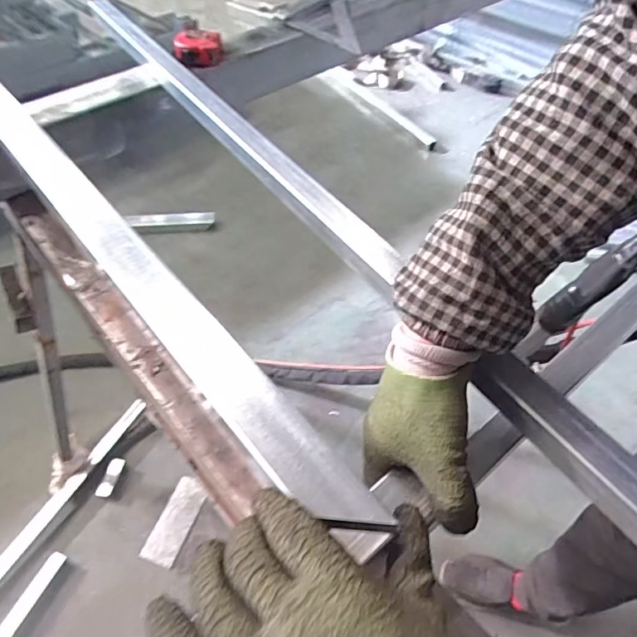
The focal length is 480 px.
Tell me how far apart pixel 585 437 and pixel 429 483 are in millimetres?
109

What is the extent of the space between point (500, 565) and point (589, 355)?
29.31 inches

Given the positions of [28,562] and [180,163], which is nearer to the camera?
[28,562]

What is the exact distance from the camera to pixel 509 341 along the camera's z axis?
0.31 meters

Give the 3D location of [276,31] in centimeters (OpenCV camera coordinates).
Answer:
(-7.2, -49.1, 82.4)

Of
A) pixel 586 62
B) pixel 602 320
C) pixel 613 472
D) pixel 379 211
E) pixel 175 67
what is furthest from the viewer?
pixel 379 211

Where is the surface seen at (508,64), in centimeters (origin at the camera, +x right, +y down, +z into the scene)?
(92.3, -123.8, 234.3)

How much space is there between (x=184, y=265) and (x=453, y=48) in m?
1.81

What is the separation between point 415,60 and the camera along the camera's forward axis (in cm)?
247.2

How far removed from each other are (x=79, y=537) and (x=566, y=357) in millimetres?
1099

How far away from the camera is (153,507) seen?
1.14m

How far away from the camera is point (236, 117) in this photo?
0.59 meters

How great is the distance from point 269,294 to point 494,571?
95.3cm

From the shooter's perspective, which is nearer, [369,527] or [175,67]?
[369,527]

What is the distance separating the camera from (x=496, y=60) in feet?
7.76

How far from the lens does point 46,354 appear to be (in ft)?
3.01

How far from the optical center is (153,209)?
1900 millimetres

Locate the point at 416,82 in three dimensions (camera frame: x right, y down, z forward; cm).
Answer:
(49.6, -119.0, 242.6)

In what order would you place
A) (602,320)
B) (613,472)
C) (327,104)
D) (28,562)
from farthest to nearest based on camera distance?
1. (327,104)
2. (28,562)
3. (602,320)
4. (613,472)

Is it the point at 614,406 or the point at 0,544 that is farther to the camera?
the point at 614,406

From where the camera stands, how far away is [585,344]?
45.5 centimetres

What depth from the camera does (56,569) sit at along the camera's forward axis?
1.03 metres

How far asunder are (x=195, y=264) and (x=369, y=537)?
1556 millimetres
